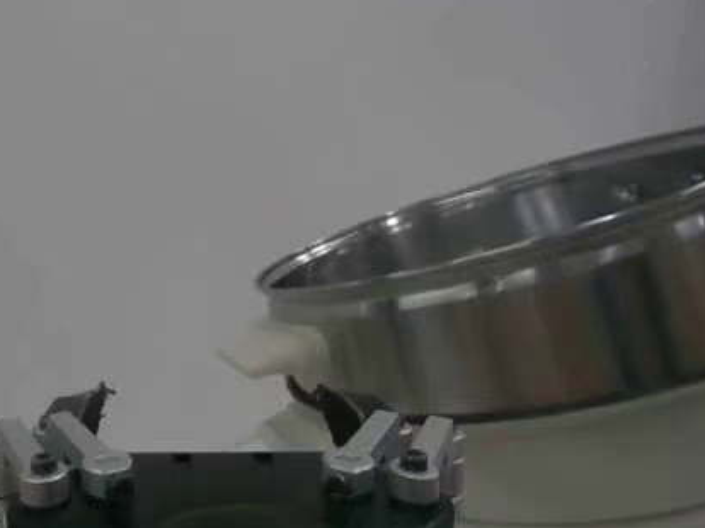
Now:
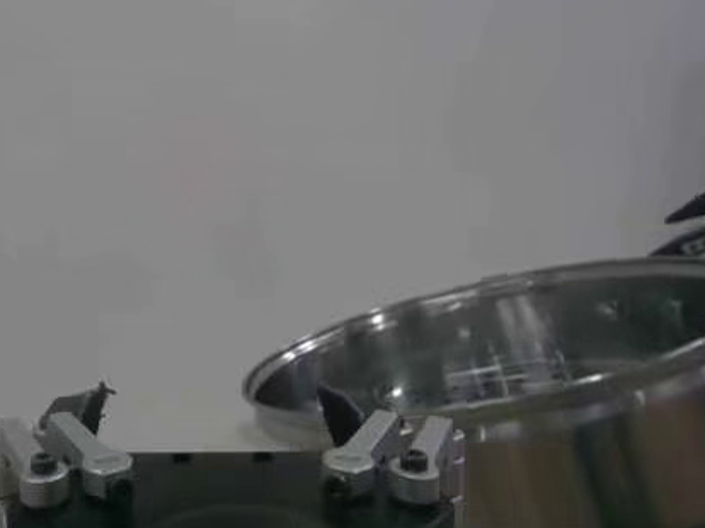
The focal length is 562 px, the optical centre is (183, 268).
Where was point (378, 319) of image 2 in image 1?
[394, 221]
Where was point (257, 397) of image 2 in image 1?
[271, 288]
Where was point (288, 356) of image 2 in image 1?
[302, 259]
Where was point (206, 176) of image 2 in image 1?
[210, 91]
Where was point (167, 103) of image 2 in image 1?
[167, 14]
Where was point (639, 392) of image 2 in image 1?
[685, 219]
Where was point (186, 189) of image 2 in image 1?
[189, 106]
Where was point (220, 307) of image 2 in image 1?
[228, 226]
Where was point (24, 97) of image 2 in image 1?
[18, 12]
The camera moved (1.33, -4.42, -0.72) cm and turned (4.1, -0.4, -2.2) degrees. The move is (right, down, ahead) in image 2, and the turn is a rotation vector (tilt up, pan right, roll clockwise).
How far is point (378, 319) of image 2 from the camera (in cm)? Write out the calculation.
Same point in image 1: (394, 221)
Lens distortion: small
Corrected for the turn = (394, 221) rotated by (-4.1, 0.4, 2.2) degrees = (399, 269)
Shift in y = 269 - 319 = -50 px
Pixels from centre = 269 - 268 = 1 px
Depth = (focal length × move down - pixels from centre × move ahead) / shift = (562 × (-4.42) - 1 × (-0.72)) / (-50) = (-2484.04 - (-0.72)) / (-50) = -2483.32 / (-50) = 49.7 cm
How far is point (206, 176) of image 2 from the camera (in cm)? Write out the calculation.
Same point in image 1: (210, 91)
Lens distortion: small
Corrected for the turn = (210, 91) rotated by (-4.1, 0.4, 2.2) degrees = (219, 135)
Shift in y = 135 - 176 = -41 px
Pixels from centre = 135 - 268 = -133 px
Depth = (focal length × move down - pixels from centre × move ahead) / shift = (562 × (-4.42) - (-133) × (-0.72)) / (-41) = (-2484.04 - 95.76) / (-41) = -2579.8 / (-41) = 62.9 cm
